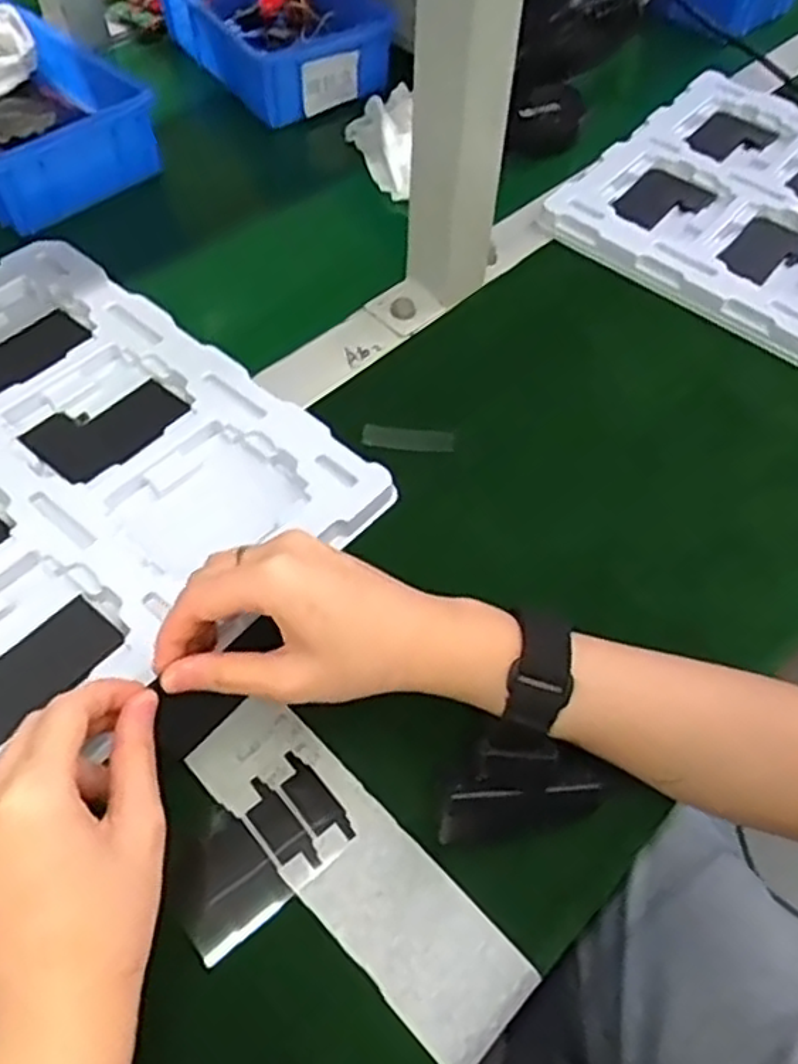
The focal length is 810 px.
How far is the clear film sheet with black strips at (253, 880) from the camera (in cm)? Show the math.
Endpoints: (182, 921), (333, 795)
True size ≈ 8.5 cm
Size in pixels = sqrt((333 - 182)^2 + (921 - 795)^2) = 197 px
Distance from the camera = focal length * true size / size in pixels = 810 * 8.5 / 197 = 34.9 cm
